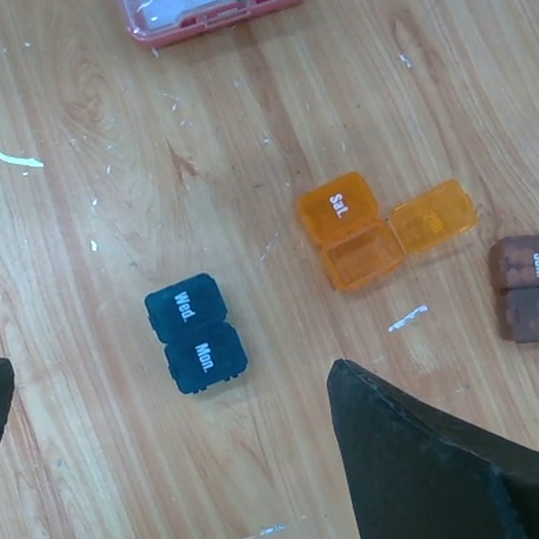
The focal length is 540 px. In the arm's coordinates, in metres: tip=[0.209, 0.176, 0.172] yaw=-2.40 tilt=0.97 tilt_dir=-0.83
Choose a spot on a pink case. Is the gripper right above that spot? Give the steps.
Pink case: pixel (170, 10)
Going straight down, the gripper lands at: (178, 368)
Gap right in the image: about -0.007 m
Gap up in the image: about 0.210 m
Image right, in the arm's axes = (cos(yaw), sin(yaw)) = (cos(-2.40), sin(-2.40)) = (-0.737, -0.675)
Image up, in the arm's axes = (-sin(yaw), cos(yaw)) = (0.675, -0.737)
Move = gap right * image right + gap up * image up = -0.007 * (-0.737, -0.675) + 0.210 * (0.675, -0.737) = (0.147, -0.150) m
New position = tip + move = (0.209, 0.176) + (0.147, -0.150) = (0.356, 0.026) m
Distance to move = sqrt(0.147^2 + (-0.150)^2) = 0.210 m
Lined up (within 0.02 m)? 0.210 >= 0.02, so no
